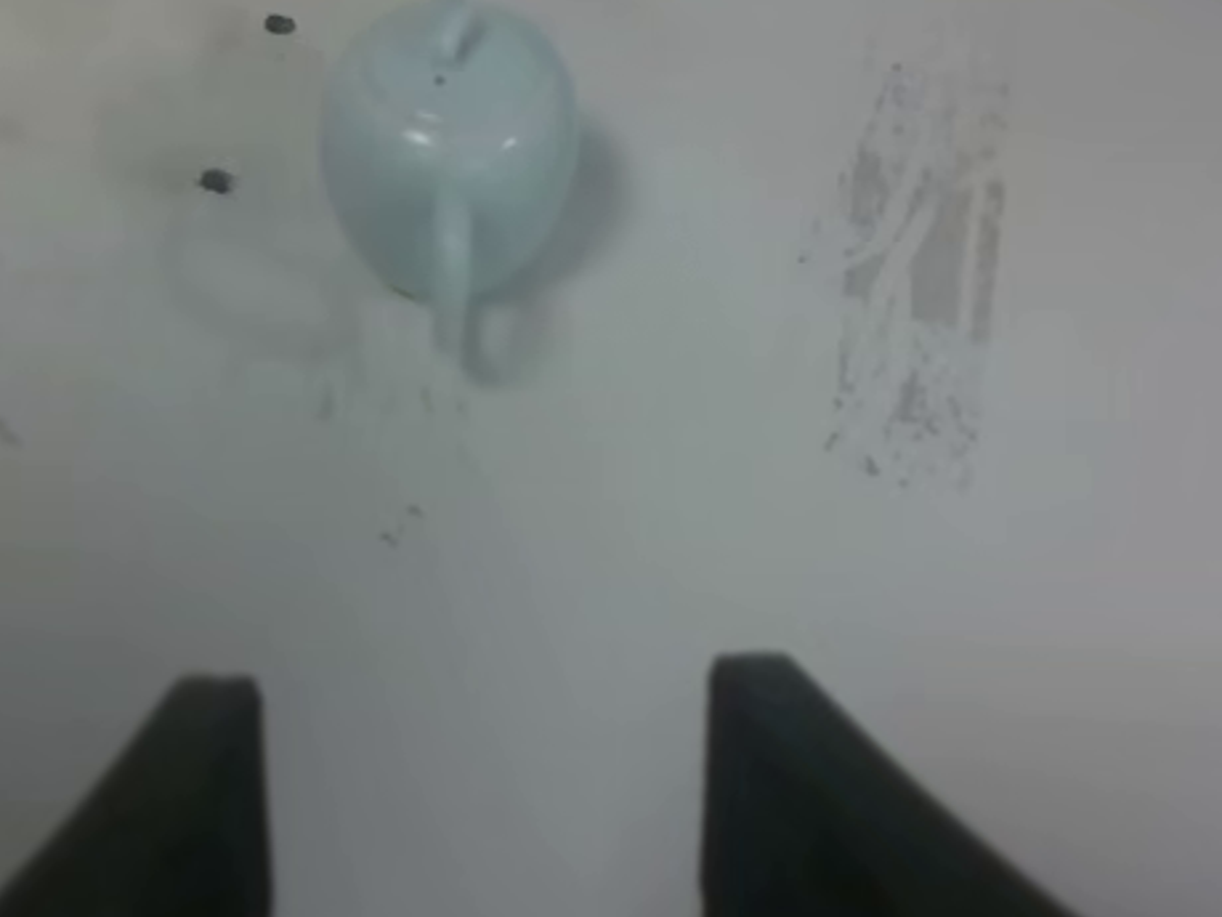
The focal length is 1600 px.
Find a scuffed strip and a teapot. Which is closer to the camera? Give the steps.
Scuffed strip: at (901, 245), depth ≈ 47.6 cm
Teapot: at (452, 120), depth ≈ 40.0 cm
Compare the depths: 40.0 < 47.6
Answer: teapot
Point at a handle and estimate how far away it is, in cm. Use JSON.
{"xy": [452, 219], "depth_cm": 40.1}
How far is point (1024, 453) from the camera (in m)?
0.43
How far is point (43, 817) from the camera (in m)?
0.36
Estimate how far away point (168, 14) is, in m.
0.53
